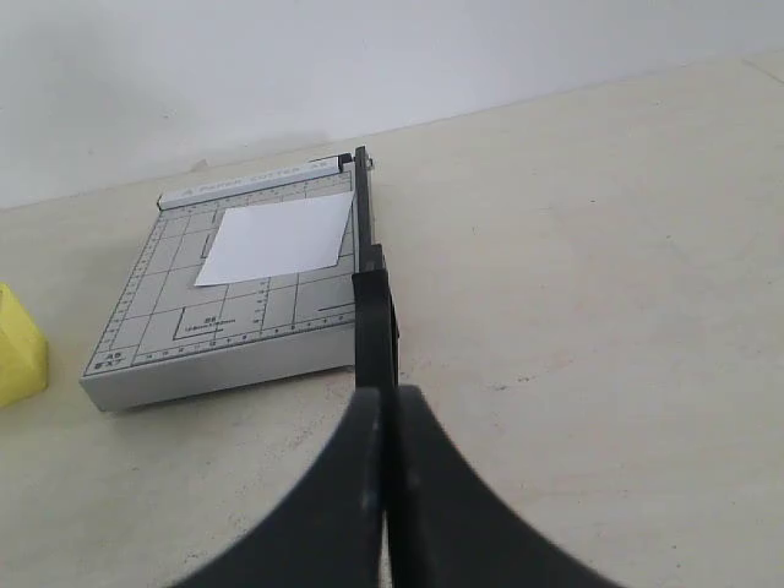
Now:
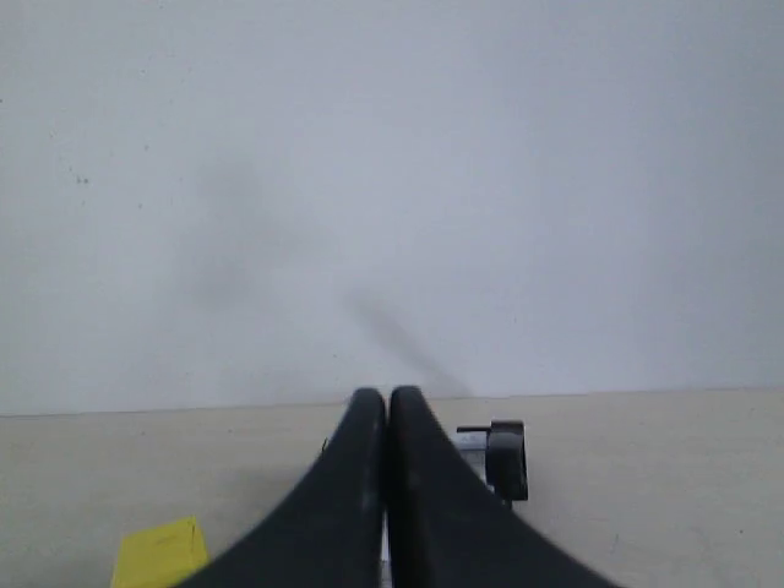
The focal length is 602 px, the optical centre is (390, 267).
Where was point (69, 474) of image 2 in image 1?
out of view
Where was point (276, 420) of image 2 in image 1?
[113, 201]
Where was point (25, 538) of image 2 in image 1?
out of view
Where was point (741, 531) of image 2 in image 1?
[593, 200]
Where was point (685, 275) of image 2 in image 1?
out of view
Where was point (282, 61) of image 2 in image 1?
out of view
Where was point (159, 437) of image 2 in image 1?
out of view
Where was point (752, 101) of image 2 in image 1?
out of view
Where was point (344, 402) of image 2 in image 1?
[190, 171]
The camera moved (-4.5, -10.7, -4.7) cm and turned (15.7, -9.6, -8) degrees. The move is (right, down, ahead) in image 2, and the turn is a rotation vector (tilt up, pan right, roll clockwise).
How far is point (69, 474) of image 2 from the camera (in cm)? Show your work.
Match in image 1: out of view, so can't triangulate
Estimated depth ≈ 70.9 cm
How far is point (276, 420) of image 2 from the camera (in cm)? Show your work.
Match in image 1: (113, 201)
Lens distortion: small
With the camera's turn undone = (113, 201) rotated by (-15.7, 9.6, 8) degrees = (227, 337)
Parallax in y = 337 − 420 = -83 px
Pixels from centre = 337 − 267 = 70 px
Depth = (focal length × move down − pixels from centre × move ahead) ÷ parallax = (602 × (-10.7) − 70 × (-4.7)) ÷ (-83) = (-6441.4 − (-329)) ÷ (-83) = -6112.4 ÷ (-83) = 73.6 cm
